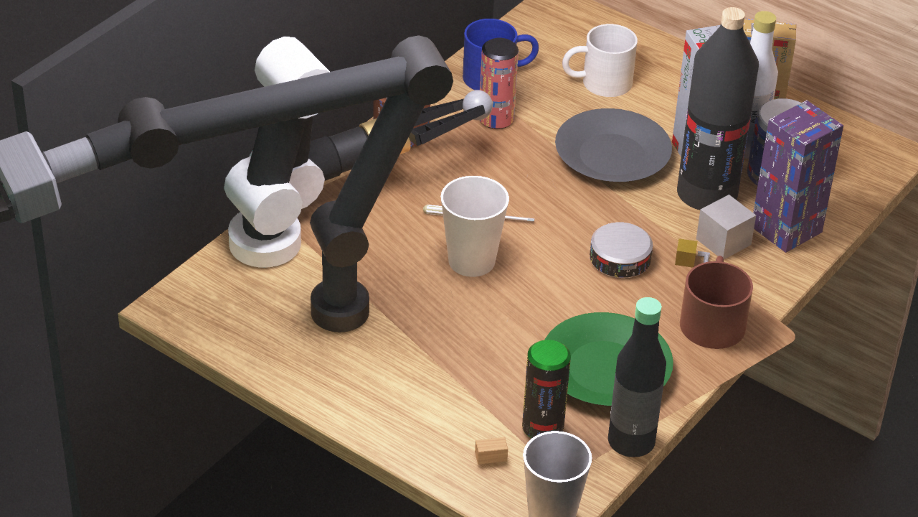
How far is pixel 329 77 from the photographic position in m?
2.483

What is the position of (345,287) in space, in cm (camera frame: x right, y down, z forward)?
(-14.8, 3.8, 267.7)

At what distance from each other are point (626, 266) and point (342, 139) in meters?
0.429

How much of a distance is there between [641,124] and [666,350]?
48.1 centimetres

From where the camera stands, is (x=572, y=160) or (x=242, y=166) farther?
(x=572, y=160)

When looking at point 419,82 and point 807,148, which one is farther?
point 807,148

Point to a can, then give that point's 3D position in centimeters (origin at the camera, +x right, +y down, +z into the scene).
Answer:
[621, 250], at (22.2, -1.1, 279.8)

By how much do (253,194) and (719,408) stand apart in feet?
3.606

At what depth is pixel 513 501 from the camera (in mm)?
2501

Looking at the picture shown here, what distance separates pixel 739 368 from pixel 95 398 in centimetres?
94.9

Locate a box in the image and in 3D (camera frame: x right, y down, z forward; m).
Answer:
(796, 175), at (0.456, -0.112, 2.770)

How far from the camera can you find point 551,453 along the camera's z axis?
2.459 m

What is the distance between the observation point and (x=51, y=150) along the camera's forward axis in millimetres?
2427

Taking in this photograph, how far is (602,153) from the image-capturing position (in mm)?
3003

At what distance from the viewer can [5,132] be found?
156.91 inches

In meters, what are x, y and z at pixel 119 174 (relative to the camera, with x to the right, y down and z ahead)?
(-0.464, -0.114, 2.801)

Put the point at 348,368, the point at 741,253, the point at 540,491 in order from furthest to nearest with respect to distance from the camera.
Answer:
the point at 741,253 → the point at 348,368 → the point at 540,491

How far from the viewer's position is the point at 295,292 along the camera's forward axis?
2766mm

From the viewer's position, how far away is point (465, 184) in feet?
9.132
